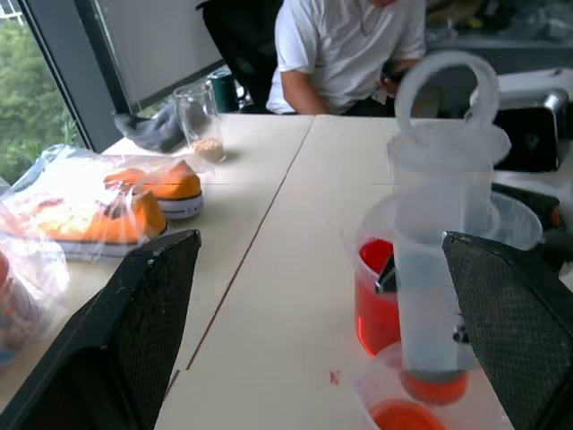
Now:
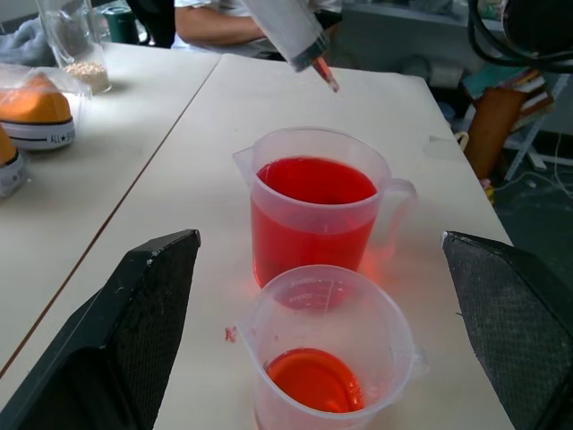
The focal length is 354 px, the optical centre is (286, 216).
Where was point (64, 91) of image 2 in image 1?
[197, 172]
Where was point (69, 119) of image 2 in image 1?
[199, 193]
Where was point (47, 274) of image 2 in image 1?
[194, 323]
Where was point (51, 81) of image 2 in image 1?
[189, 166]
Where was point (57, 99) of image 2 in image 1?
[193, 179]
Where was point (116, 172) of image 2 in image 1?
[236, 235]
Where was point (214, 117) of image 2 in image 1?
[312, 179]
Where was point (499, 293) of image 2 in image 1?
on the gripper
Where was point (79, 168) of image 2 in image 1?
[208, 232]
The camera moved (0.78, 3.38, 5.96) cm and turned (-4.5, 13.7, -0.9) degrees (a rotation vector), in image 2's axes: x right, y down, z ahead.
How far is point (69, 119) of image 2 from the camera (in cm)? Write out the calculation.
Match in image 1: (199, 193)
Lens distortion: small
Corrected for the turn = (199, 193) rotated by (4.5, -13.7, 0.9) degrees = (101, 159)
Disparity in y = 159 - 119 = 40 px
Pixels from centre = 159 - 216 = -57 px
Depth = (focal length * move down - pixels from centre * move ahead) / disparity = (354 * 3.38 - (-57) * 5.96) / 40 = (1196.52 - (-339.72)) / 40 = 1536.24 / 40 = 38.4 cm
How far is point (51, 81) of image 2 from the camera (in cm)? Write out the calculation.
Match in image 1: (189, 166)
Lens distortion: small
Corrected for the turn = (189, 166) rotated by (4.5, -13.7, 0.9) degrees = (88, 128)
Disparity in y = 128 - 81 = 47 px
Pixels from centre = 128 - 216 = -88 px
Depth = (focal length * move down - pixels from centre * move ahead) / disparity = (354 * 3.38 - (-88) * 5.96) / 47 = (1196.52 - (-524.48)) / 47 = 1721 / 47 = 36.6 cm
